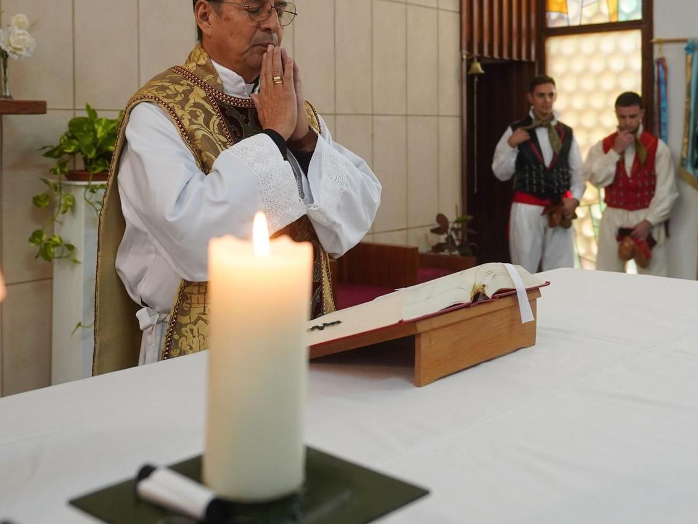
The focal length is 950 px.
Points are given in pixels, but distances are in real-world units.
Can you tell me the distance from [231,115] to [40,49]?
2311 millimetres

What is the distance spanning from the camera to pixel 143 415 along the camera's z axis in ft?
4.36

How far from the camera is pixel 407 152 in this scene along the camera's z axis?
6.43 meters

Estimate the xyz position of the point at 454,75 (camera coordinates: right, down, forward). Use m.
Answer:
(0.76, -1.34, 6.82)

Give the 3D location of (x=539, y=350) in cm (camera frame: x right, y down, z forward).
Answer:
(34, 16, 169)

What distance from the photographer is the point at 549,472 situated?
1089mm

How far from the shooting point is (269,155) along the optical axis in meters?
2.06

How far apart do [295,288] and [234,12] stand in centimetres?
186

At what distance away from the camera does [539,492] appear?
103cm

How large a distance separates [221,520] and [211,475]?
33mm

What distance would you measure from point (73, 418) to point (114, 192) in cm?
109

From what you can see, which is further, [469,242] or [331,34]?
[469,242]

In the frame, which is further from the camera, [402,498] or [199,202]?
[199,202]

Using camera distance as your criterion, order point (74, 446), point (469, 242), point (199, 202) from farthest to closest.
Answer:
point (469, 242) > point (199, 202) > point (74, 446)

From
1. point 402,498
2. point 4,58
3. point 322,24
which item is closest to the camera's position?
point 402,498

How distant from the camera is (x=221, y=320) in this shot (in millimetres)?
627

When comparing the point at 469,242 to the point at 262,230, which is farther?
the point at 469,242

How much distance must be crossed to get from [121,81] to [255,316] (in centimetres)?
428

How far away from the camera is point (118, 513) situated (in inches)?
26.1

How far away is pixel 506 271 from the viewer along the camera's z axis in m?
1.67

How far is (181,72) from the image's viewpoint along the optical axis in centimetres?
239

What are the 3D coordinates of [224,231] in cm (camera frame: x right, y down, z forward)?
(-26, -7, 202)

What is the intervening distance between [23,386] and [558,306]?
9.73 ft
